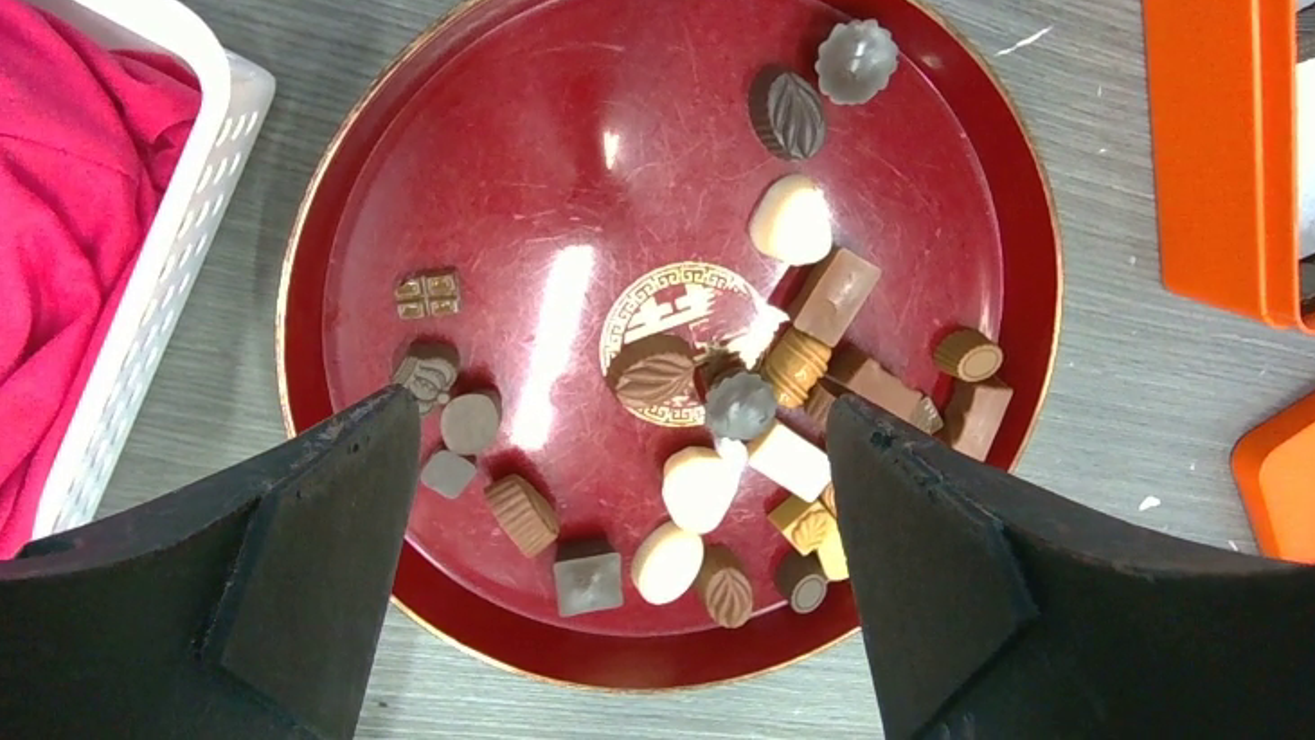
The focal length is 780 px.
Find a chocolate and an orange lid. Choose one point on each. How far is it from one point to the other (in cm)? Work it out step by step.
Chocolate: at (826, 306), depth ≈ 30.3 cm
Orange lid: at (1314, 461), depth ≈ 39.0 cm
Offset in the image plane ≈ 28.1 cm
Depth offset = 39.0 - 30.3 = 8.7 cm
Distance = √(offset in the image plane² + depth offset²) = √(28.1² + 8.7²) = 29.4 cm
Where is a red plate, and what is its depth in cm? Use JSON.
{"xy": [545, 162], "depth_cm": 28.7}
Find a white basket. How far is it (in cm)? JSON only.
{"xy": [132, 18], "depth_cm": 18.2}
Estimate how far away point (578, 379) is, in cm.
31.3
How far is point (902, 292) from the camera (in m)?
0.326
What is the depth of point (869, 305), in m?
0.325
